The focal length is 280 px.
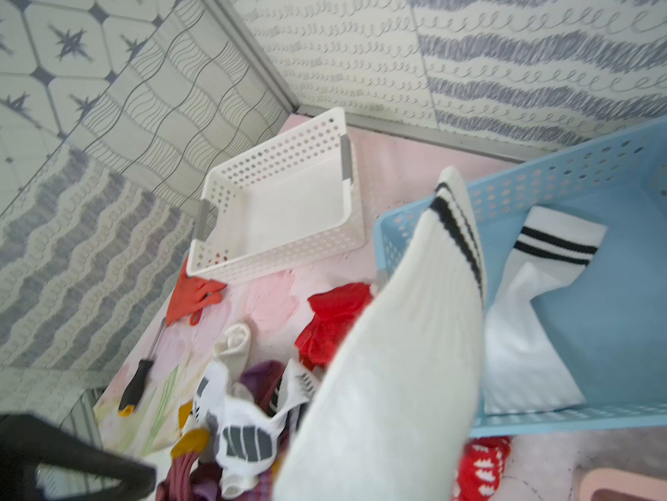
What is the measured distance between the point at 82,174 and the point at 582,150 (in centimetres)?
69.0

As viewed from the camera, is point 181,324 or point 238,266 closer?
point 238,266

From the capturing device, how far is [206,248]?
504 millimetres

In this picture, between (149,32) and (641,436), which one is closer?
(641,436)

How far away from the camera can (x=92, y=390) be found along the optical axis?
62.6cm

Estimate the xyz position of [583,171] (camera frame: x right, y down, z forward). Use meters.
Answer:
(0.256, -0.075, 0.264)

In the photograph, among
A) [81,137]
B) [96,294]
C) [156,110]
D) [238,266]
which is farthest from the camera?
[96,294]

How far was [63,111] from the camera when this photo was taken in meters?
0.451

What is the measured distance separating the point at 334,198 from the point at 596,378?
0.390 metres

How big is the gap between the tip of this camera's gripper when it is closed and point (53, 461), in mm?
172

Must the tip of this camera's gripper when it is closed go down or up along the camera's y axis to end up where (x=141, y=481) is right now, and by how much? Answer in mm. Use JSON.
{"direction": "down", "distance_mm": 73}

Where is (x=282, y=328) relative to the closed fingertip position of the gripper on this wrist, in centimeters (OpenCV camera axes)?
(-8.4, 6.1, 34.3)

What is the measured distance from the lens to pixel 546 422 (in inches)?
7.37

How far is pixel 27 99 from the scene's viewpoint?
1.390ft

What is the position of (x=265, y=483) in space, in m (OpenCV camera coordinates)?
(-0.081, 0.263, 0.353)

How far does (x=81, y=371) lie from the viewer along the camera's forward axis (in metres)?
0.603

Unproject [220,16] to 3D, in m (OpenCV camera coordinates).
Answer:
(-0.204, -0.400, 0.525)

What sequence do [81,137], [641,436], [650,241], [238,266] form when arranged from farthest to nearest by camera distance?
[81,137] → [238,266] → [650,241] → [641,436]

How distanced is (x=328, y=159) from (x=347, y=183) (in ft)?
0.554

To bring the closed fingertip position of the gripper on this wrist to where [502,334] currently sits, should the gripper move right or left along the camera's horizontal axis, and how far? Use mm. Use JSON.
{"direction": "right", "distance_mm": 158}

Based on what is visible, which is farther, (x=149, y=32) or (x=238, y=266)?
(x=149, y=32)

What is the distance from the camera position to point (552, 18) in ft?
0.771

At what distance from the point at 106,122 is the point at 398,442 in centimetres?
61.9

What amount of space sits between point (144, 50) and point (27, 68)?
14.8 cm

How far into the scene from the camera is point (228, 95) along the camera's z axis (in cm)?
59.9

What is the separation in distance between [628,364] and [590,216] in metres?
0.143

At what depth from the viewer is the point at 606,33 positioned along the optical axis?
0.716 ft
